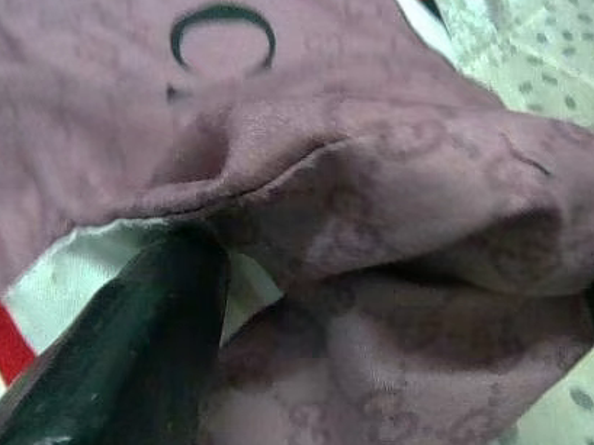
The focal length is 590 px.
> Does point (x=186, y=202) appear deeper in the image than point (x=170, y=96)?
no
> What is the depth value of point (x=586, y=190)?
about 77mm
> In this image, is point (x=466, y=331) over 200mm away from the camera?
no
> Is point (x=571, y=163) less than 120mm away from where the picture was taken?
yes
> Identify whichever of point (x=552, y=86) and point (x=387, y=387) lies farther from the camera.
point (x=552, y=86)
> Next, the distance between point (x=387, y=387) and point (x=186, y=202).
about 43mm
